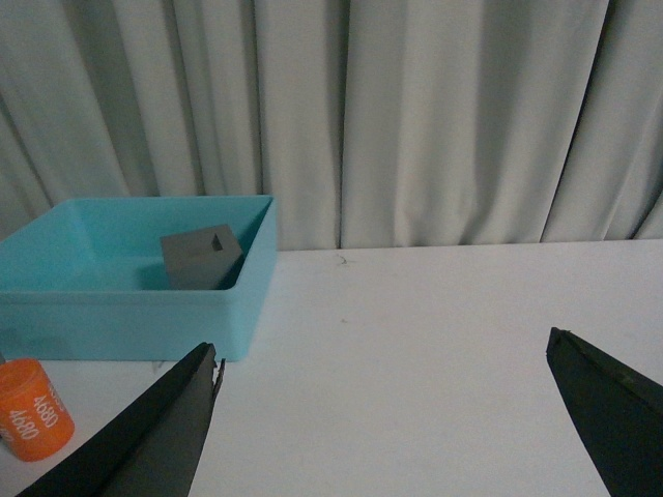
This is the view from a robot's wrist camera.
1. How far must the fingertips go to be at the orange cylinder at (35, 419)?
About 368 millimeters.
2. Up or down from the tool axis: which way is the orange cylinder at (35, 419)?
Down.
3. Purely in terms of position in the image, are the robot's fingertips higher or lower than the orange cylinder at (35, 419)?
Higher.
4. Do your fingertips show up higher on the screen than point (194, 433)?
Yes.
